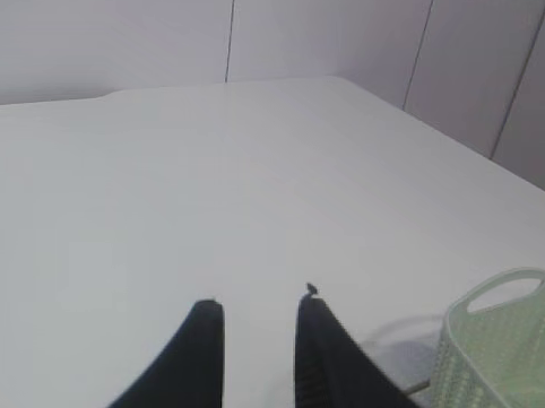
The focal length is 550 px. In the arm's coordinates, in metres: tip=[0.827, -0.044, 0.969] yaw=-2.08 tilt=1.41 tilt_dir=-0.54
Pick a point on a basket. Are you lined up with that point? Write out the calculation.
Basket: at (521, 364)
Spot straight below the gripper: below the picture
Gap right in the picture: about 0.214 m
Gap up in the picture: about 0.189 m
Picture right, in the arm's axes = (cos(yaw), sin(yaw)) = (cos(-2.08), sin(-2.08)) = (-0.487, -0.873)
Picture up, in the arm's axes = (-sin(yaw), cos(yaw)) = (0.873, -0.487)
Move = gap right * picture right + gap up * picture up = 0.214 * (-0.487, -0.873) + 0.189 * (0.873, -0.487) = (0.061, -0.279) m
New position = tip + move = (0.827, -0.044) + (0.061, -0.279) = (0.888, -0.323) m
Length of the move = sqrt(0.061^2 + (-0.279)^2) = 0.286 m
Lined up (within 0.02 m)? 0.286 >= 0.02, so no
